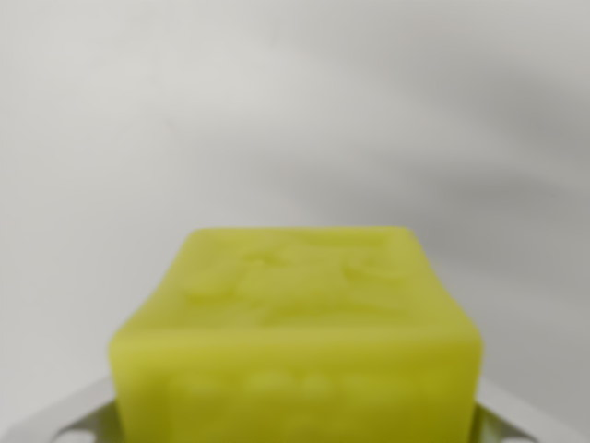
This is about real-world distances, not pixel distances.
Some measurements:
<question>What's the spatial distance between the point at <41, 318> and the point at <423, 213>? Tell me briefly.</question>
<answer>25.1 centimeters</answer>
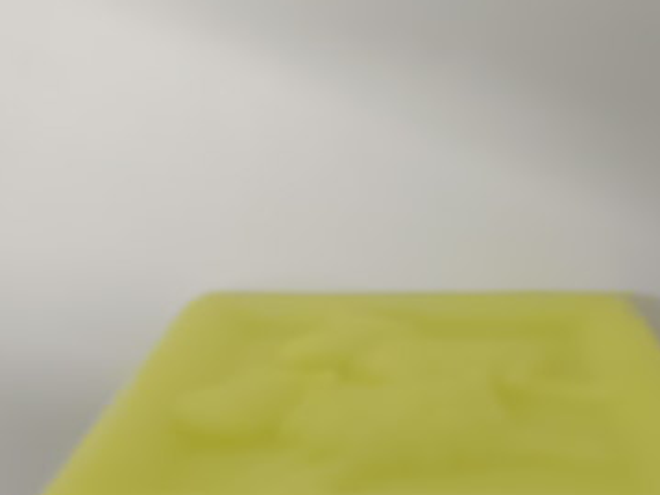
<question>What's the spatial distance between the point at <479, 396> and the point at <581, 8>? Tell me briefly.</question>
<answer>4.6 centimeters</answer>
